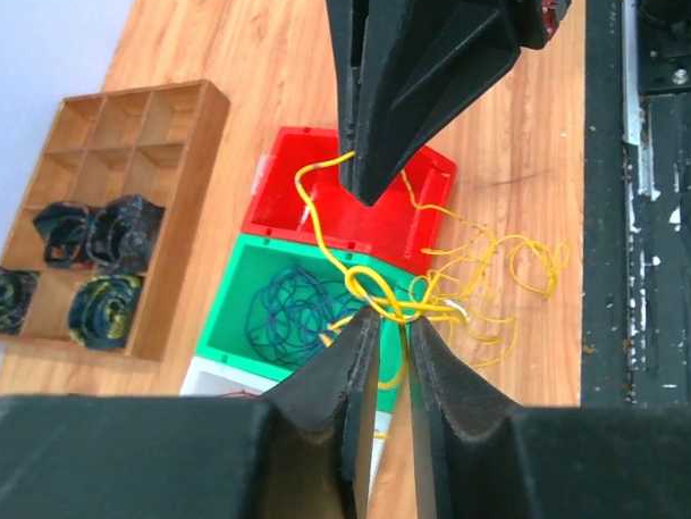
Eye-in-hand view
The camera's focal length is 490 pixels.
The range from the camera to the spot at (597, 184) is 44.2 cm.
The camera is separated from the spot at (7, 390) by 65.5 cm.
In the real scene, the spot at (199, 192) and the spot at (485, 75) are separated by 50.0 cm, point to point.
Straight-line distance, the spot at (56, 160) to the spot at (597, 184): 70.5 cm.
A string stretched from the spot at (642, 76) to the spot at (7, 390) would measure 81.6 cm.
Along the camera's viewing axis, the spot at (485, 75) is 17.6 cm out.
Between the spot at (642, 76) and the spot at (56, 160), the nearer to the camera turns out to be the spot at (642, 76).
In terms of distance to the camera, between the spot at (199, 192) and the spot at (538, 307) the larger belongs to the spot at (199, 192).
